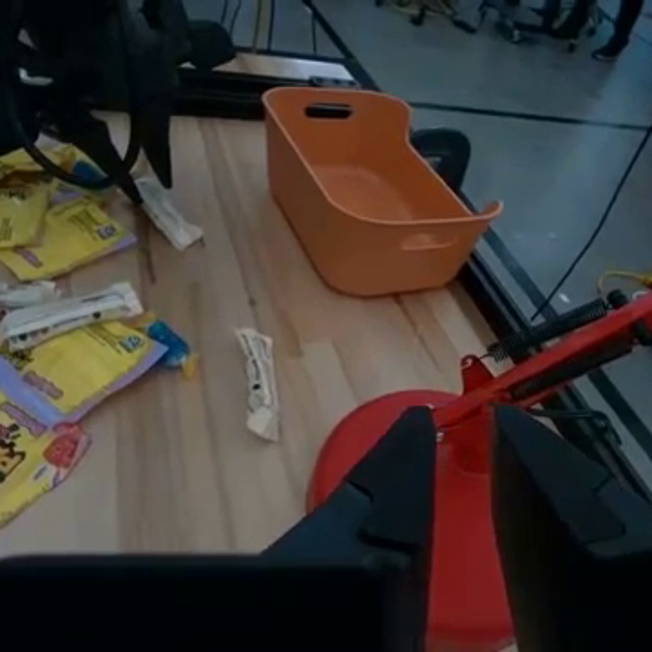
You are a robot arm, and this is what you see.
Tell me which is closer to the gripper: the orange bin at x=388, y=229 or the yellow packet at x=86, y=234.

the orange bin

